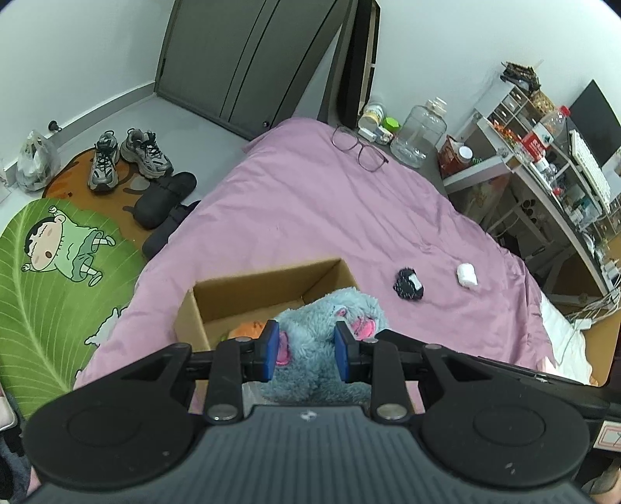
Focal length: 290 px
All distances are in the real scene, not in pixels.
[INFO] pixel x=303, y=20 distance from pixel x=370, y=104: 47 cm
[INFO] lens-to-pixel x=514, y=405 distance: 5 cm
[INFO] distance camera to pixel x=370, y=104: 88 cm
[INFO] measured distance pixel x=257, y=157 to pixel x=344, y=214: 18 cm
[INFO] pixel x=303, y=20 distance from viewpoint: 85 cm
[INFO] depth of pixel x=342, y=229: 46 cm
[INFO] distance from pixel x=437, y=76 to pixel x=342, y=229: 88 cm
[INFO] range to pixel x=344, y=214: 49 cm
